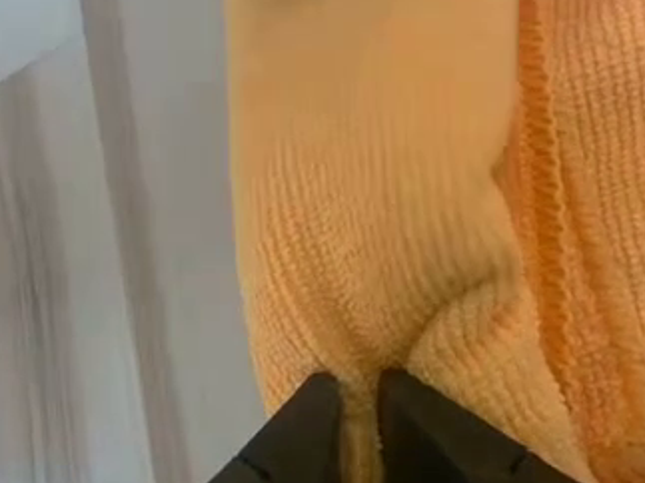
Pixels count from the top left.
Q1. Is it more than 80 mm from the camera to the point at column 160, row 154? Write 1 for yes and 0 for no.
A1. 1

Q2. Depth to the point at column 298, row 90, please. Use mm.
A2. 124 mm.

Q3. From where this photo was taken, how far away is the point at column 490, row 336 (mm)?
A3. 97 mm.

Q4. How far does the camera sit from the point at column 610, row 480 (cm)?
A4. 8.8 cm.

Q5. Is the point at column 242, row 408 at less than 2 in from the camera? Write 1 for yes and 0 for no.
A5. 0

